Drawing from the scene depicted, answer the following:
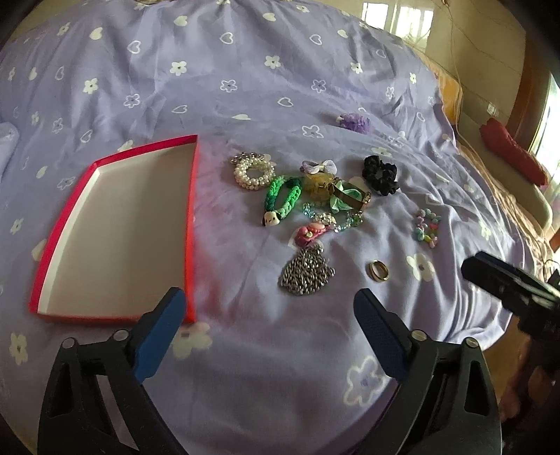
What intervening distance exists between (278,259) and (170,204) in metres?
0.149

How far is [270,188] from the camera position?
257 millimetres

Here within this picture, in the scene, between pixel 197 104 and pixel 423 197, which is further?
pixel 197 104

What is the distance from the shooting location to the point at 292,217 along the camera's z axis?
9.60 inches

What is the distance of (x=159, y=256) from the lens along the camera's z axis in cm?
19.8

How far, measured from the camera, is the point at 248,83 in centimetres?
45.6

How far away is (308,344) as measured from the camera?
136mm

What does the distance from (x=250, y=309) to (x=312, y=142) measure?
298mm

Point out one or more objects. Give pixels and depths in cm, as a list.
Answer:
- box (188, 223): 19.2 cm

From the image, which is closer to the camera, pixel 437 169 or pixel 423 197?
pixel 423 197

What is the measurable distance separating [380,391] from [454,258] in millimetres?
182

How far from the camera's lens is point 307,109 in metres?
0.452

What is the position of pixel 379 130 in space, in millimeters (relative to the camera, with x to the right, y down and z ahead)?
(281, -256, 463)

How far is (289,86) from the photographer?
0.483 metres

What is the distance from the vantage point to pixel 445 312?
0.150 metres

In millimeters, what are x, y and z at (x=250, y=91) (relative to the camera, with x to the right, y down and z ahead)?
(-47, -343, 456)

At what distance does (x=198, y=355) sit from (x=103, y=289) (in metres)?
0.136

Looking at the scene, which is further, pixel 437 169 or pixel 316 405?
pixel 437 169
